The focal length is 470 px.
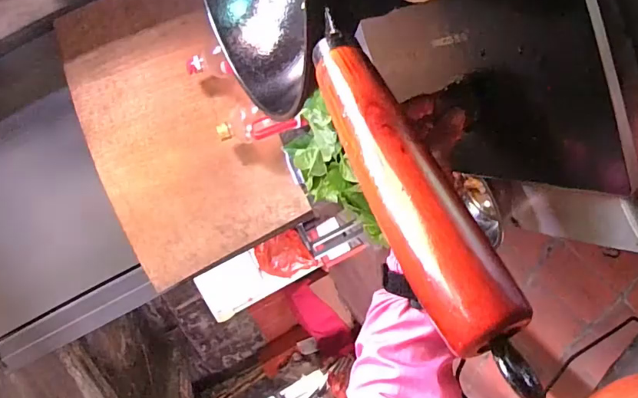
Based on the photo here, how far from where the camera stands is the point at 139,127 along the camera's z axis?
3.203ft

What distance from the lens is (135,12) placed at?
0.946 meters

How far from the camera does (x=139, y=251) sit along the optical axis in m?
1.005

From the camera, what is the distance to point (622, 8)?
0.995 ft

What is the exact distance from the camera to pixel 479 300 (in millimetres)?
144

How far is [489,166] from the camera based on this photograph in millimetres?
508

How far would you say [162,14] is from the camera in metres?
0.971
